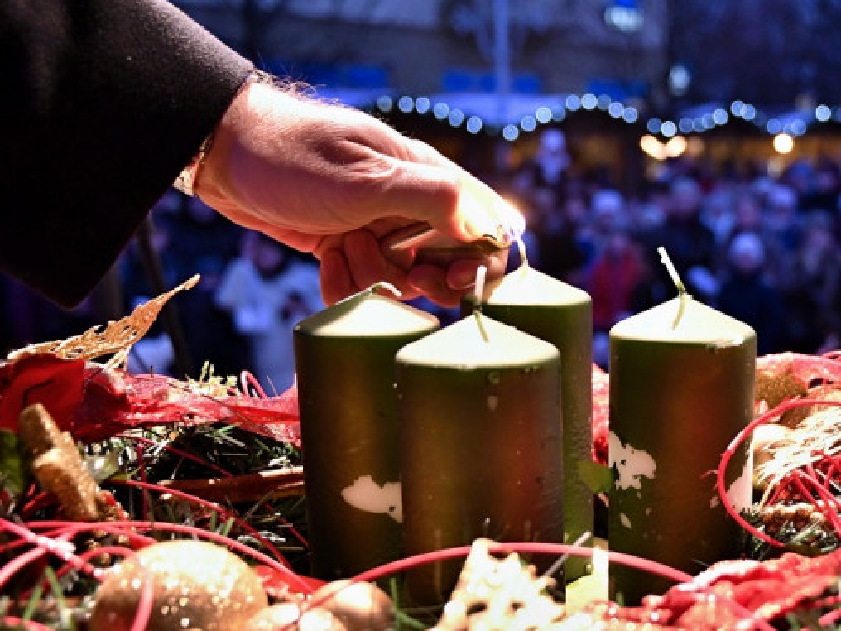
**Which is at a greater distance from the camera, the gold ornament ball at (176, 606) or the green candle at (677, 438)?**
the green candle

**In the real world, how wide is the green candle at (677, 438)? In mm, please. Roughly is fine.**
75 mm

